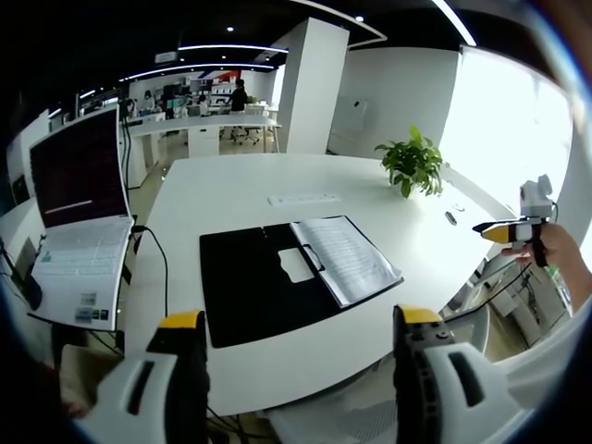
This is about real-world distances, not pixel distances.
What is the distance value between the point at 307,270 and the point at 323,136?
3.092 metres

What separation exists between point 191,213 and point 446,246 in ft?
3.221

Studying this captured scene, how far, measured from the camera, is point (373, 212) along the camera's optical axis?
75.6cm

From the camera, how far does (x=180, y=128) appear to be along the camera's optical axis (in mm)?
1841

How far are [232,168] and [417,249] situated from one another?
89.1cm

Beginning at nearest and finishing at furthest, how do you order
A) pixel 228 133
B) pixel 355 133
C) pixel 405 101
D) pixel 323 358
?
1. pixel 323 358
2. pixel 405 101
3. pixel 355 133
4. pixel 228 133

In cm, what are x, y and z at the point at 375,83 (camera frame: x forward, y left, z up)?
(255.5, -131.7, 239.7)

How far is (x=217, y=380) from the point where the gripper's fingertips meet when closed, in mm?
273

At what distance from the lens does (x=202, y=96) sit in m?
3.652

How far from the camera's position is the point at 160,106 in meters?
3.716

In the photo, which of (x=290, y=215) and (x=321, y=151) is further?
(x=321, y=151)

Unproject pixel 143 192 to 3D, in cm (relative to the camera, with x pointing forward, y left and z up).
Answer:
(190.8, 200.1, 37.9)

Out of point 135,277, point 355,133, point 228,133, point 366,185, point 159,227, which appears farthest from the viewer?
point 228,133

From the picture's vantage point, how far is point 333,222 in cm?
63.3

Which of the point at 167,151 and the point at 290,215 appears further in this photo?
the point at 167,151

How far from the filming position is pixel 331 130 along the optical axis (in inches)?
147.93

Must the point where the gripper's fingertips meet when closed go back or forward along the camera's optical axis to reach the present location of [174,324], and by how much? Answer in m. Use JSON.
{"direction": "back", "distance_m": 0.040}

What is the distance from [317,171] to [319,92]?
2.319 m

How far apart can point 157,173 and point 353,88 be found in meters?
3.756

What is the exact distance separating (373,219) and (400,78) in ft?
9.697

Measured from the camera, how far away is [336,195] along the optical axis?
822 millimetres

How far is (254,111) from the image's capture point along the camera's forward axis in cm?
408.2

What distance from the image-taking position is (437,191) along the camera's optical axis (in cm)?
88.6

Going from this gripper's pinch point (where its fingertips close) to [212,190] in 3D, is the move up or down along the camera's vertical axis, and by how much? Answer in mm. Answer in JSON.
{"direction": "up", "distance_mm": 187}

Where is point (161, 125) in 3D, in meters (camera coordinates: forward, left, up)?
(2.025, 1.977, 1.394)

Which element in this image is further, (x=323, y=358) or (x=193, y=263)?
(x=193, y=263)

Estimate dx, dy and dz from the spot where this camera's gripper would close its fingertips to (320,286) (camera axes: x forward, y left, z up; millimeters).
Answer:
(316, -46, -89)
